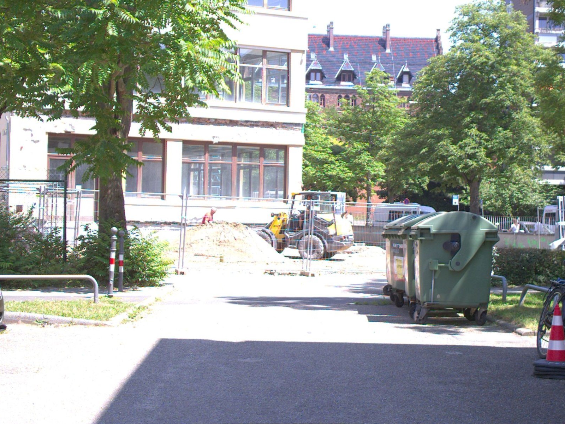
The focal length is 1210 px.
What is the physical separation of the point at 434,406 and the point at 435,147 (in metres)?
52.6

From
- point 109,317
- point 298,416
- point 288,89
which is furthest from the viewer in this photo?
point 288,89

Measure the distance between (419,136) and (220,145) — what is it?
17.4m

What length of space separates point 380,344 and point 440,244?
2692 millimetres

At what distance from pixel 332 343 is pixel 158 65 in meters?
8.13

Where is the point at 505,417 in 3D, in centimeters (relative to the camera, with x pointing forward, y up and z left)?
(873, -147, -160)

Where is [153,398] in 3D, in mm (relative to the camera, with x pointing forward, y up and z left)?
(9258, -1414, 990)

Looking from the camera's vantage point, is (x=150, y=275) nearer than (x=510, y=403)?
No

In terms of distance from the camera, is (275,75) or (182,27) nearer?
(182,27)

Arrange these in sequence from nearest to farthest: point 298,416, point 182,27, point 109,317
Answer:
point 298,416 < point 109,317 < point 182,27

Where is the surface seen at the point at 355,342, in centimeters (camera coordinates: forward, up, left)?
(1303, -140, -79)

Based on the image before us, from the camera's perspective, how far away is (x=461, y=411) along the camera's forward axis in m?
8.93

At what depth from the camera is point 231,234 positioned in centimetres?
4158

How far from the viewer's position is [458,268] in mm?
15357

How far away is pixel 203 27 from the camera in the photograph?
21.7 meters

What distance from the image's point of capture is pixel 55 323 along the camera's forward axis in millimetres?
14039

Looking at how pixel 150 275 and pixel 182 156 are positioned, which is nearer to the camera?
pixel 150 275

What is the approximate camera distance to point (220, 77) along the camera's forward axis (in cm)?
2045

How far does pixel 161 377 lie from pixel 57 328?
3.72m

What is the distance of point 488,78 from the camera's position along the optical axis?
6273 centimetres

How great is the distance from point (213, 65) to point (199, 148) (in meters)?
37.5

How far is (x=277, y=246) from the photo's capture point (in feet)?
136

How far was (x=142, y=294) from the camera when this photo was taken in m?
19.9
